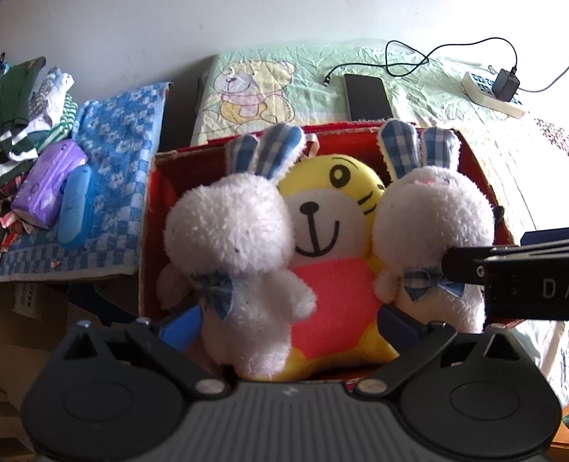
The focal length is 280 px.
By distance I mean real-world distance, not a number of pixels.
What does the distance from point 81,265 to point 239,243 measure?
0.34 m

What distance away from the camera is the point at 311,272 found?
184 millimetres

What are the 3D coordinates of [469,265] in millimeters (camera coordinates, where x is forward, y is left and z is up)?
(107, -86, -16)

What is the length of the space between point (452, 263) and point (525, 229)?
0.36 meters

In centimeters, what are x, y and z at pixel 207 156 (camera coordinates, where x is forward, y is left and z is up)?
(21.9, 6.4, 6.2)

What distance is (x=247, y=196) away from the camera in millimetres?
141

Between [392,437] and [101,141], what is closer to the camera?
[392,437]

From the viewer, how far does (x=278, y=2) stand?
0.42 meters

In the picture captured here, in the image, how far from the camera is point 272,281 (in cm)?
14.6

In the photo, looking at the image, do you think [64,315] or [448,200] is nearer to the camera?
[448,200]

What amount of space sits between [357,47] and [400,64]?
0.348 feet

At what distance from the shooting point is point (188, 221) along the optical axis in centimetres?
13.6

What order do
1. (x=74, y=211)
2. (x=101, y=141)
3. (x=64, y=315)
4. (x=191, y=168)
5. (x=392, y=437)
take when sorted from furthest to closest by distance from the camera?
(x=64, y=315), (x=101, y=141), (x=74, y=211), (x=191, y=168), (x=392, y=437)

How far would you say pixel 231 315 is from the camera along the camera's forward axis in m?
0.14

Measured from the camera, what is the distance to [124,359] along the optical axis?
0.259ft

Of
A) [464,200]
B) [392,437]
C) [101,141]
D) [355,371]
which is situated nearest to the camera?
[392,437]

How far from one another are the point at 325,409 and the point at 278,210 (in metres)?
0.11

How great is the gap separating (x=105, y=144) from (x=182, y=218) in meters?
0.43

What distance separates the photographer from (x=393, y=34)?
48.3 cm

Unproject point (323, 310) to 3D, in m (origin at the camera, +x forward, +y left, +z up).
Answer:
(0.178, -0.026, -0.053)

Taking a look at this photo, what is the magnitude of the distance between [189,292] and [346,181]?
0.449 ft

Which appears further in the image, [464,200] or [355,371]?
[355,371]

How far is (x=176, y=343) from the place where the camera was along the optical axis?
10.5cm
